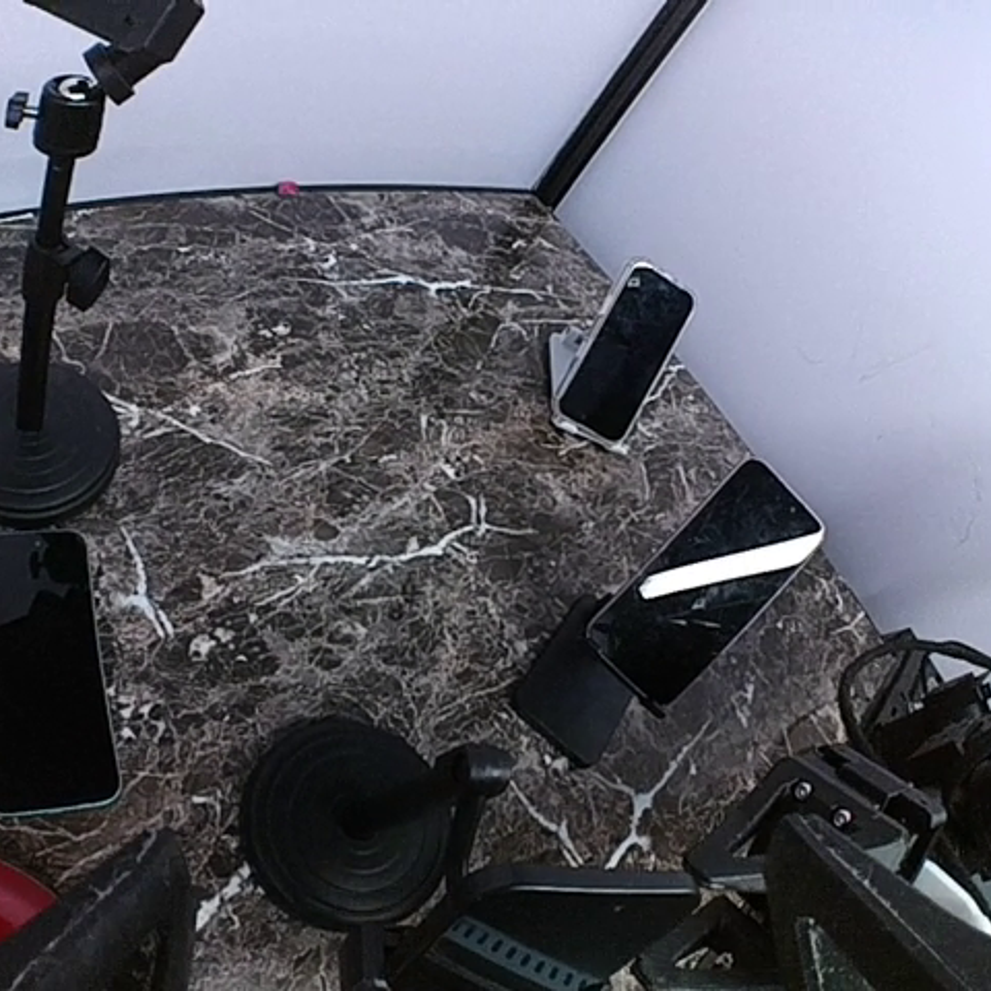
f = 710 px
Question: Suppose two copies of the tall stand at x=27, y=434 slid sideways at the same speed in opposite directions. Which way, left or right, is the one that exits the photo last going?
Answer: right

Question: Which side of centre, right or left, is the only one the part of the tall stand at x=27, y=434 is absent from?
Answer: right

